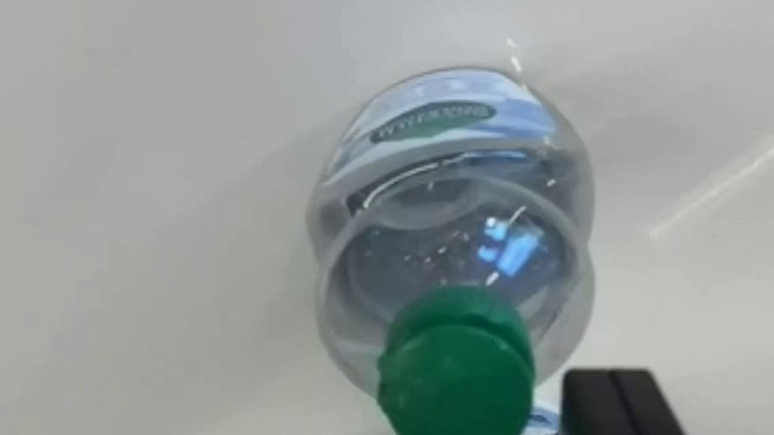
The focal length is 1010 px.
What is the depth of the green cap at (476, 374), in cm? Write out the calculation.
Real size ~ 2.8 cm
Endpoints: (379, 374), (534, 374)
Apparent size = 534 - 379 = 155 px
Distance = focal length * real size / apparent size = 1010 * 2.8 / 155 = 18.2 cm
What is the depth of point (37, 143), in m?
0.392
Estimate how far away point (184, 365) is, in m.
0.433
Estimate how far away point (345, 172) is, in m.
0.294
